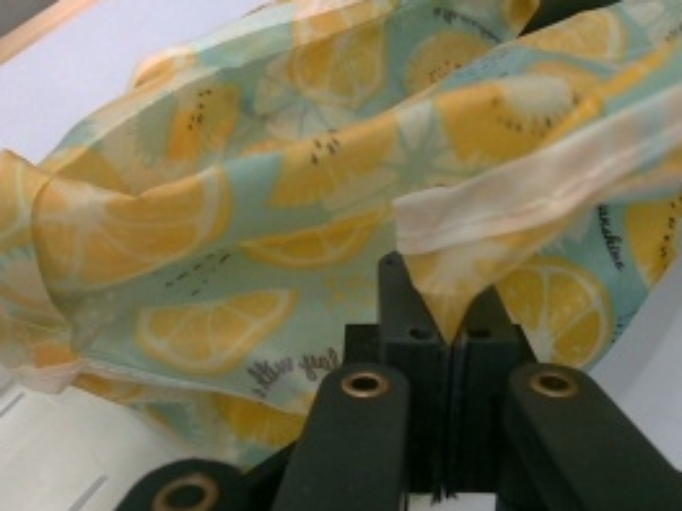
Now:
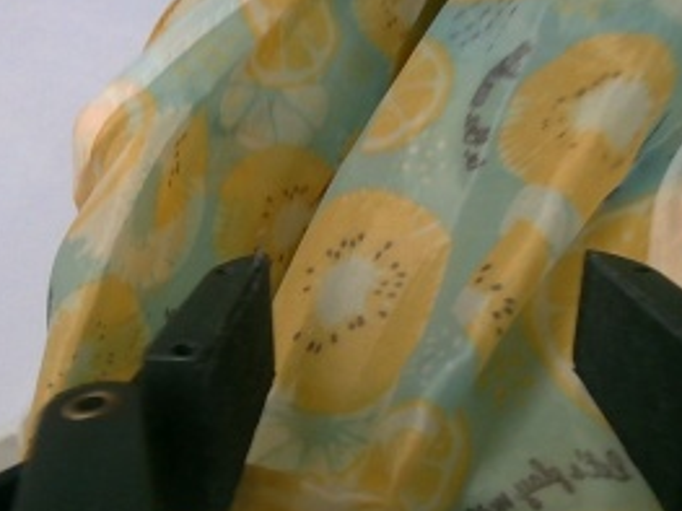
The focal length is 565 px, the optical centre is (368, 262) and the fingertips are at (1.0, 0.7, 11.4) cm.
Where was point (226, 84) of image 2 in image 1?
[262, 73]
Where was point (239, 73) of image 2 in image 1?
[277, 71]
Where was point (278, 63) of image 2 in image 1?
[322, 84]
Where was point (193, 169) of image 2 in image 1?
[215, 128]
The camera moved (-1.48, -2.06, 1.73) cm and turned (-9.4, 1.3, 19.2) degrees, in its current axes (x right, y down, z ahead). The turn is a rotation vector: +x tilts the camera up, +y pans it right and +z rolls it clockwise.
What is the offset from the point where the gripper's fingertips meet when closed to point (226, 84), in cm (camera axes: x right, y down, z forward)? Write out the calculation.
Match in image 1: (262, 73)
Lens distortion: small
Corrected for the turn = (262, 73) rotated by (9.4, -1.3, -19.2) degrees = (165, 16)
Parallax in y = 16 - 84 = -68 px
Pixels from centre = 16 - 262 = -246 px
Depth = (focal length * move down - pixels from centre * move ahead) / parallax = (565 * (-2.06) - (-246) * 1.73) / (-68) = (-1163.9 - (-425.58)) / (-68) = -738.32 / (-68) = 10.9 cm
Right of the camera = (x - centre x) * depth / focal length = (226 - 368) * 10.9 / 565 = -2.7 cm
Down from the camera = (y - centre y) * depth / focal length = (84 - 262) * 10.9 / 565 = -3.4 cm
From the fingertips = (right, down, depth) - fingertips = (-2.7, -3.4, 10.9) - (1.0, 0.7, 11.4) = (-3.7, -4.1, -0.5) cm
Between the fingers? no
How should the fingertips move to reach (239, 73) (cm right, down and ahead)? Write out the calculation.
Match in image 1: (277, 71)
Lens distortion: small
Corrected for the turn = (277, 71) rotated by (9.4, -1.3, -19.2) degrees = (179, 8)
Parallax in y = 8 - 73 = -65 px
Pixels from centre = 8 - 262 = -254 px
Depth = (focal length * move down - pixels from centre * move ahead) / parallax = (565 * (-2.06) - (-254) * 1.73) / (-65) = (-1163.9 - (-439.42)) / (-65) = -724.48 / (-65) = 11.1 cm
Right of the camera = (x - centre x) * depth / focal length = (239 - 368) * 11.1 / 565 = -2.5 cm
Down from the camera = (y - centre y) * depth / focal length = (73 - 262) * 11.1 / 565 = -3.7 cm
From the fingertips = (right, down, depth) - fingertips = (-2.5, -3.7, 11.1) - (1.0, 0.7, 11.4) = (-3.5, -4.4, -0.3) cm
Between the fingers? no
